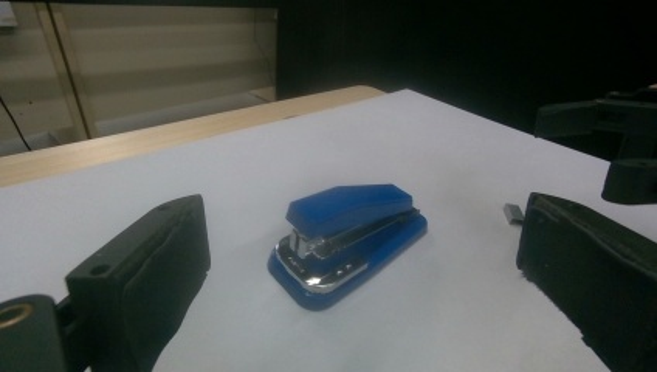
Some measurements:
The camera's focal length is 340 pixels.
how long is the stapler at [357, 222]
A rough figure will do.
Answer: In real life, the stapler at [357, 222] is about 11 cm long.
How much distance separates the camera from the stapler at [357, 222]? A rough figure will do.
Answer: The photo places the stapler at [357, 222] at a depth of 22 cm.
